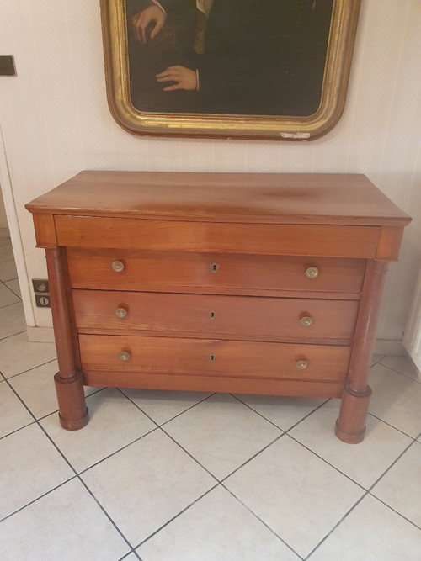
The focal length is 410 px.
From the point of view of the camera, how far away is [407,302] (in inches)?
73.9

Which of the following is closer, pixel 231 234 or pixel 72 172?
pixel 231 234

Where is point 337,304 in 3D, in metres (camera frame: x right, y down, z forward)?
(0.41, 0.08, 1.35)

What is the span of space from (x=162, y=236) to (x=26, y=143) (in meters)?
0.87

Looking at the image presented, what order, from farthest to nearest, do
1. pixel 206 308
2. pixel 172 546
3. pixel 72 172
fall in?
pixel 72 172 > pixel 206 308 > pixel 172 546

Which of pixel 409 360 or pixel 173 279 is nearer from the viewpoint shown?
pixel 173 279

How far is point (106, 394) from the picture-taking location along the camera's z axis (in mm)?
1710

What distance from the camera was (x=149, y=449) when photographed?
4.74 ft

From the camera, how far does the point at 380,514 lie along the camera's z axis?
124 centimetres

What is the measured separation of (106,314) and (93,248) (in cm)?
24

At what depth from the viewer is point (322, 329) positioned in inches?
54.6

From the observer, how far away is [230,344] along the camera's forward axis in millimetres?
1430

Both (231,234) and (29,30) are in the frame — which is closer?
(231,234)

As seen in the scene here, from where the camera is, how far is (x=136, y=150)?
5.51 ft

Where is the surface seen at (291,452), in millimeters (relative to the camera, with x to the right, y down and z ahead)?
(283, 601, 1443)

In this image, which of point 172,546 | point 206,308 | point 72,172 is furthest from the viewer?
point 72,172

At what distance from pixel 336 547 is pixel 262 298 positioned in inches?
28.9

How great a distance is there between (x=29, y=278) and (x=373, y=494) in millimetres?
1634

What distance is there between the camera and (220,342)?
4.69 feet

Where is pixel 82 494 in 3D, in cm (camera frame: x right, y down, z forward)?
(-40, 66, 128)

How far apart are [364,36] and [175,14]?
26.4 inches

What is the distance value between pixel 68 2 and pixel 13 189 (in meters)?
0.75

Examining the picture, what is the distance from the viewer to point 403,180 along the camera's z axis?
5.47 ft
